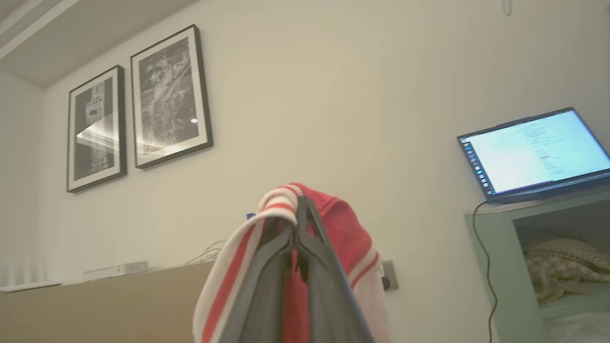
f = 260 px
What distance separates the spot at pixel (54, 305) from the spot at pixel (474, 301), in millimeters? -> 1429 millimeters.
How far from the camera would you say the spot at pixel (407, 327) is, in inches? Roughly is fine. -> 30 inches.
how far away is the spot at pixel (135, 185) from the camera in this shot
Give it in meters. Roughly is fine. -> 1.19 meters.
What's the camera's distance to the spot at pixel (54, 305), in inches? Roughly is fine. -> 34 inches.
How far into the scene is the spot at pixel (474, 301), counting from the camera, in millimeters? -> 731 millimeters.
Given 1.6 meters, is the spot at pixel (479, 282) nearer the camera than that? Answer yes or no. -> Yes.
